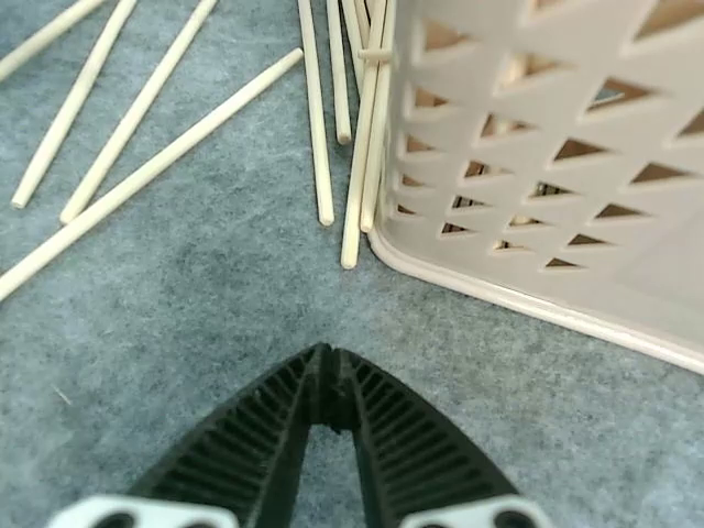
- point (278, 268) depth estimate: 17 cm.
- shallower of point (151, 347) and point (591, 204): Point (591, 204).
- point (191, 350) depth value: 16 cm.
